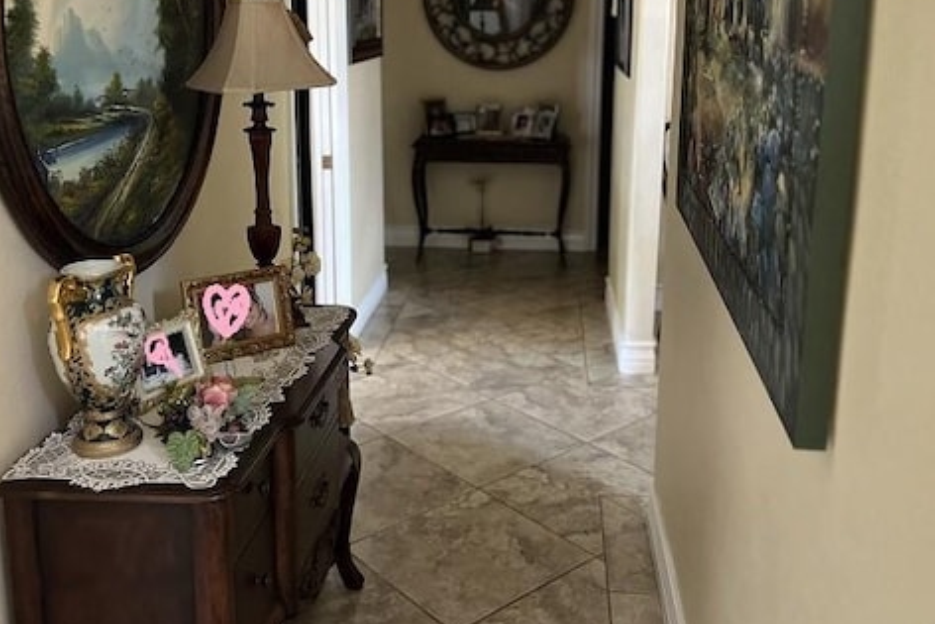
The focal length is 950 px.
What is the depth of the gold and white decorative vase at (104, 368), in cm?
163.7
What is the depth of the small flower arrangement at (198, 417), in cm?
169.9
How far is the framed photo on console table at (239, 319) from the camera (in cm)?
208.4
